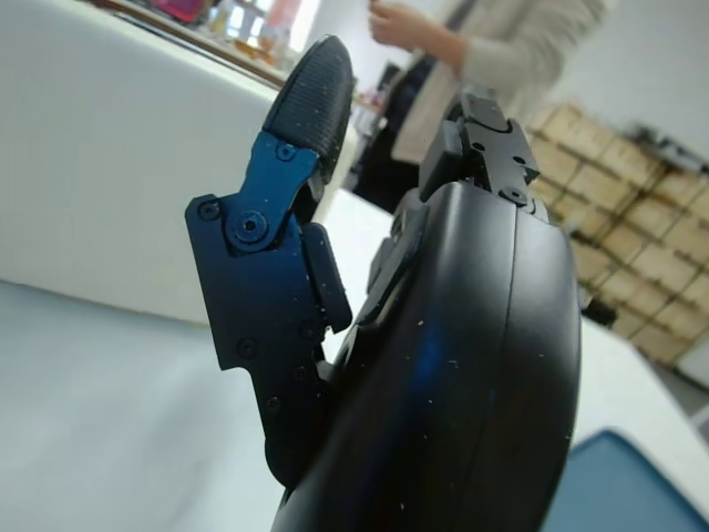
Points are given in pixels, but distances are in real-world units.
What distance is there between pixel column 564, row 160 and pixel column 663, row 279? 1229 millimeters
Any idea how far pixel column 48, row 257 is from pixel column 137, row 478? 127 millimeters
Let me know the depth of pixel column 564, row 160. 2764 millimeters
Where along the depth axis is pixel column 197, row 194, counting from the camera? 177 millimeters
Using depth, how far is pixel column 640, row 272 from pixel column 197, row 194? 3523 millimeters
If you measured from the camera, would pixel column 663, row 279 or pixel column 466, row 244 be closer? pixel column 466, row 244
